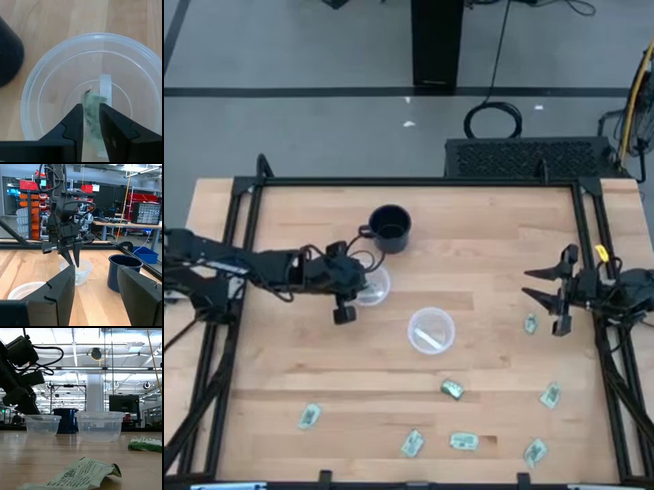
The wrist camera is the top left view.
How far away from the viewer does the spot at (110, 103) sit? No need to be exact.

15 centimetres

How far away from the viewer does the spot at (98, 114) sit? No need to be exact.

13 centimetres

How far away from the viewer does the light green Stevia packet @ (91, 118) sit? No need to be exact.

13 centimetres

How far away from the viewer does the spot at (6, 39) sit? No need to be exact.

15 centimetres

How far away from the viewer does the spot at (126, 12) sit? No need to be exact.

19 centimetres

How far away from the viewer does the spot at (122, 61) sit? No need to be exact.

13 centimetres

